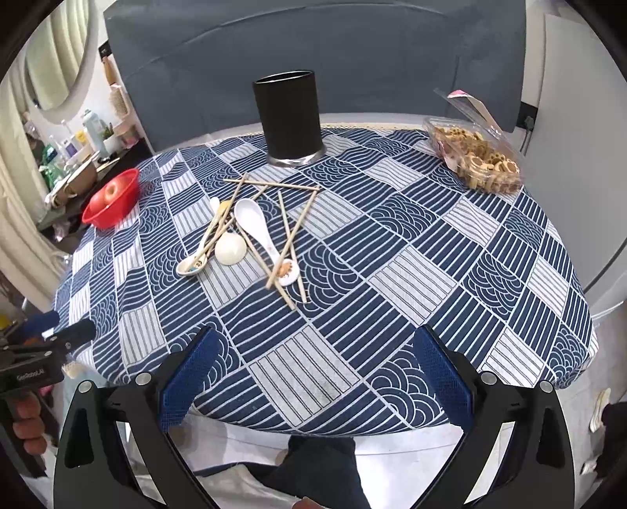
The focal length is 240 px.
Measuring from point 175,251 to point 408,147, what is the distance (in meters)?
0.457

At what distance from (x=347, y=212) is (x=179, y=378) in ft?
0.933

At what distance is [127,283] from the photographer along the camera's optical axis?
28.2 centimetres

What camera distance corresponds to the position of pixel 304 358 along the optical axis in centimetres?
20.6

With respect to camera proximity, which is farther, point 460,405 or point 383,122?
point 383,122

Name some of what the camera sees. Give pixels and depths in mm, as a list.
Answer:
- cream spoon (230, 249): 285 mm
- plain white spoon (253, 219): 306 mm
- wooden chopsticks (296, 228): 301 mm
- black cylindrical holder (289, 120): 341 mm

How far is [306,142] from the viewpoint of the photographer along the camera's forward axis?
1.254 feet

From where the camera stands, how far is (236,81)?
0.473 m

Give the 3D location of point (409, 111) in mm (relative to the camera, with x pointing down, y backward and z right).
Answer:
(-390, -509, 254)

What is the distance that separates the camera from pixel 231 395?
0.619ft

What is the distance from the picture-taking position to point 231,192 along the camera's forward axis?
38.1cm

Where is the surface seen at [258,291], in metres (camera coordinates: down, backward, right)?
(0.034, -0.256, -0.059)

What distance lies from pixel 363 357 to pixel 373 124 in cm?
51.8

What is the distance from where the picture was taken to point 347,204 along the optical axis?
324 mm

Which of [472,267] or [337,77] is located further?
[337,77]

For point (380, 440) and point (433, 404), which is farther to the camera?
point (380, 440)

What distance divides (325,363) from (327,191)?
243mm

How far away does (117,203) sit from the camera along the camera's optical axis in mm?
357
